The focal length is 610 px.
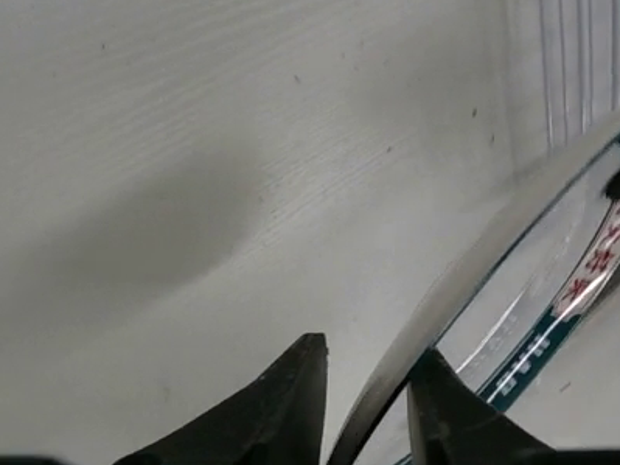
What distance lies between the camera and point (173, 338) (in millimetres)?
318

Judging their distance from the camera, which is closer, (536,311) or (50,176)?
(536,311)

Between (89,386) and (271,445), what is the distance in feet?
0.797

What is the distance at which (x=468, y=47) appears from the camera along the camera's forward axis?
37.1cm

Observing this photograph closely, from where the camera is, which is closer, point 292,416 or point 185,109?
point 292,416

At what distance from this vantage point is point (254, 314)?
34.0cm

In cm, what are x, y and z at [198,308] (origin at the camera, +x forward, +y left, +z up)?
(32.1, 5.7, -4.0)

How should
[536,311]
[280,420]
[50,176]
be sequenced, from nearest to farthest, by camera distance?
1. [280,420]
2. [536,311]
3. [50,176]

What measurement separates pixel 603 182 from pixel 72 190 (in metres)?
0.214

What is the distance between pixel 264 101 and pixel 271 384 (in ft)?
0.730

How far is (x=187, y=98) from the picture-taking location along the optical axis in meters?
0.289

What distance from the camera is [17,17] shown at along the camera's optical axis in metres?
0.247

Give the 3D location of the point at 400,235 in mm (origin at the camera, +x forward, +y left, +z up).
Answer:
(383, -57, -2)

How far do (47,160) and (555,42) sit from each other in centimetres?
32.7

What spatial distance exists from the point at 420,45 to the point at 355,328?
0.571 feet

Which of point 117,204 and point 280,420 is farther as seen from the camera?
point 117,204

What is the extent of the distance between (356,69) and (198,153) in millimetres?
99

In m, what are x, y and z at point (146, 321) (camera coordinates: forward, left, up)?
(0.308, 0.079, -0.044)

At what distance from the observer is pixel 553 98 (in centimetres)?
42.6

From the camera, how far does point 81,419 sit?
0.303 m

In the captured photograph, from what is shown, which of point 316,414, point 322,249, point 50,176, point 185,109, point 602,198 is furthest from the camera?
point 322,249

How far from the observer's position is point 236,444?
82mm

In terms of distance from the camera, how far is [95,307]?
11.54 inches
